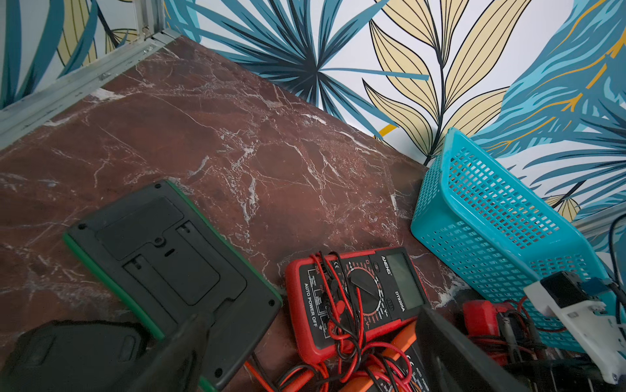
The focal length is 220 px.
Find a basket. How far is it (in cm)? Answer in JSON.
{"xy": [527, 249], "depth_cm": 48.9}
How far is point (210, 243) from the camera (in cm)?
20.1
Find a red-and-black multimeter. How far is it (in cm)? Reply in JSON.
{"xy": [381, 271], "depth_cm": 27.2}
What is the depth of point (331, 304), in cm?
20.6
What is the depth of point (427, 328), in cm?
8.7
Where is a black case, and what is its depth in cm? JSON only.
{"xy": [148, 244], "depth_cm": 18.3}
